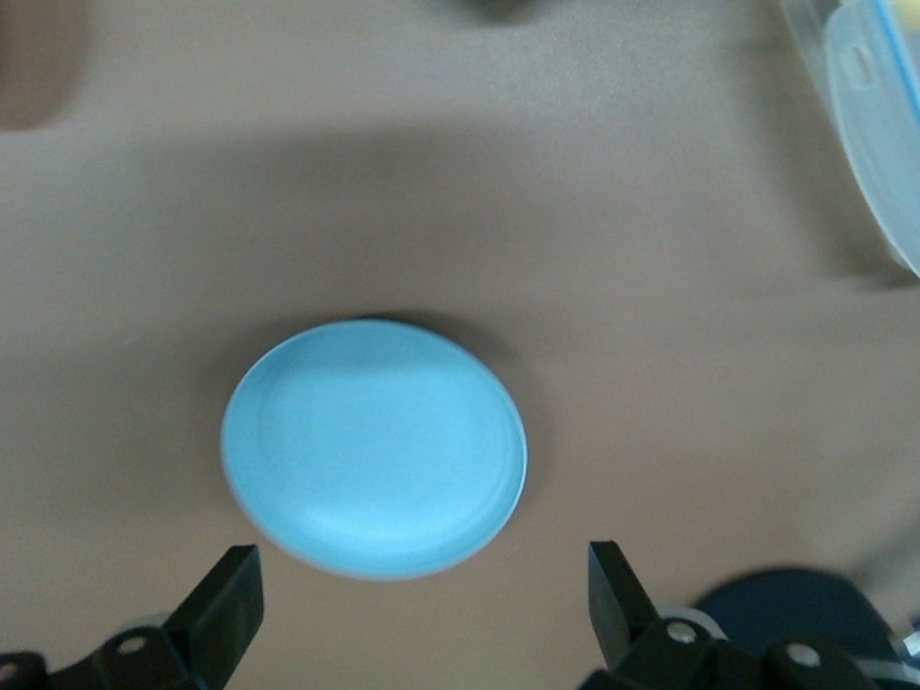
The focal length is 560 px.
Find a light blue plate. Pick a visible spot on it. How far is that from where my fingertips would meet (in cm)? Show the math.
Where the fingertips would meet: pixel (427, 549), depth ≈ 16.4 cm
Light blue plate: pixel (375, 446), depth ≈ 39.0 cm
Ahead = object depth - fingertip depth = 39.0 - 16.4 = 22.6 cm
Right of the fingertips ≈ -5.1 cm
Down from the fingertips ≈ 1.0 cm
Straight-line distance = sqrt(ahead^2 + right^2 + down^2) = sqrt(22.6^2 + (-5.1)^2 + 1.0^2) = 23.2 cm
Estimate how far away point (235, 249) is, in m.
0.34
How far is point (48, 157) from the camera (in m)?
0.32
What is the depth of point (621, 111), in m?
0.30
